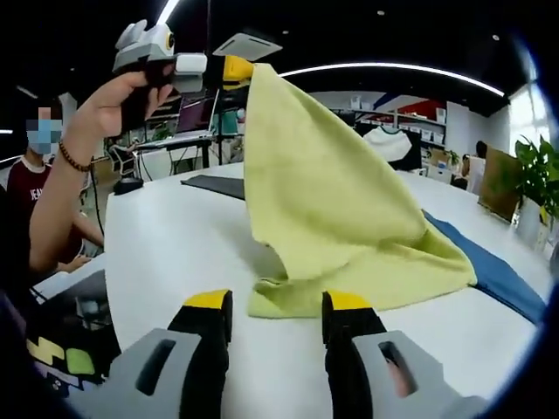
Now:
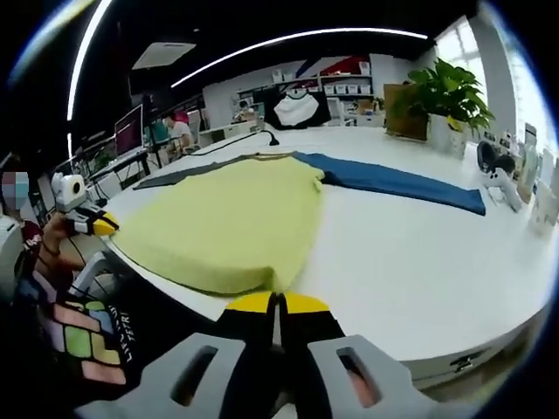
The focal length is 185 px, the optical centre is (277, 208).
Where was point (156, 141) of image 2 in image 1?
[223, 132]
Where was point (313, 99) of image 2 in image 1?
[406, 139]
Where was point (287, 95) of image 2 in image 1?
[380, 126]
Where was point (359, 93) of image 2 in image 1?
[431, 141]
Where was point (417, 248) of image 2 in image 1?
out of view
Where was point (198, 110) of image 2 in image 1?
hidden
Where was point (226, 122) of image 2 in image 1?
hidden
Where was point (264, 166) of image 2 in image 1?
hidden
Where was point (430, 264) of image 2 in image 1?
out of view
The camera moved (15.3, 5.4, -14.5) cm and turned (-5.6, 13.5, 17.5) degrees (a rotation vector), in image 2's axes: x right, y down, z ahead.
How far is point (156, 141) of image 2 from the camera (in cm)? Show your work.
Same point in image 1: (223, 132)
Lens distortion: too large to triangulate
Depth ≈ 165.8 cm
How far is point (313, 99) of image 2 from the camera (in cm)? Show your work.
Same point in image 1: (406, 139)
Lens distortion: too large to triangulate
Depth ≈ 108.8 cm
